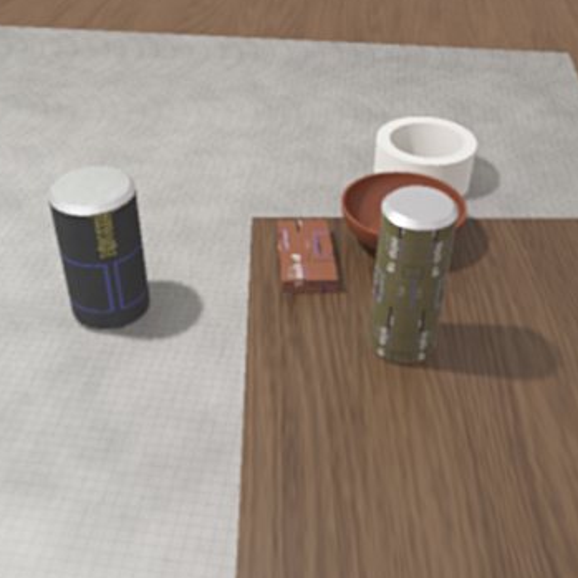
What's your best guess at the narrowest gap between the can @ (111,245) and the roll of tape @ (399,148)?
27.7cm
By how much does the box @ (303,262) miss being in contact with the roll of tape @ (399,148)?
9.3cm
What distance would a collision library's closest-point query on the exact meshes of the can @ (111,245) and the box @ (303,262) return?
11.4cm
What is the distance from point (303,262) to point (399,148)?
22.6cm
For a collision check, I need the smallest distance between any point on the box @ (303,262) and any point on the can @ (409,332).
5.3cm
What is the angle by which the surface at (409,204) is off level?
0°
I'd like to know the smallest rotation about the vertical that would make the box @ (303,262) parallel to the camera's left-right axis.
86°
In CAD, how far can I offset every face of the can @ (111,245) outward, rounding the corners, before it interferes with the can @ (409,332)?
18.6cm
